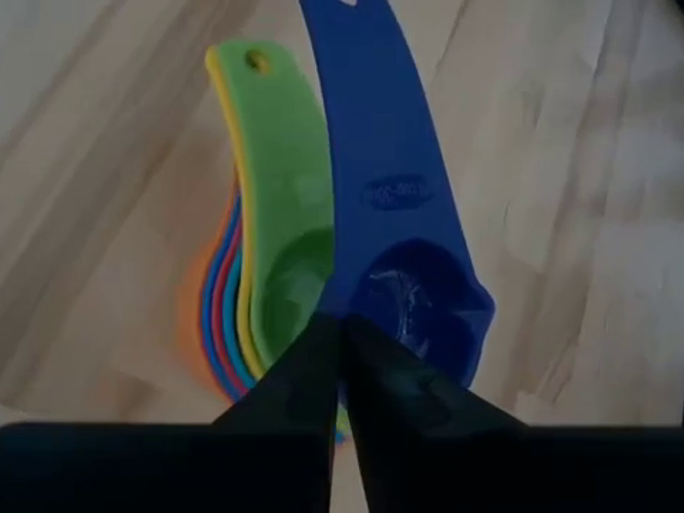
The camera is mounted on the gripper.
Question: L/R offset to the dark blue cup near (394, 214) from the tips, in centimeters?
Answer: right: 1.2 cm

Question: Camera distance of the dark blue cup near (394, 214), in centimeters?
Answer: 11.6 cm

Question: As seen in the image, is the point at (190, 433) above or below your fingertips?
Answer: below

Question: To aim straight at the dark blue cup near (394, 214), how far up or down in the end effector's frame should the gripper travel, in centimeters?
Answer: up: 2.7 cm

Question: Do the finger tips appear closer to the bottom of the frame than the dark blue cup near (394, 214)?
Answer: yes

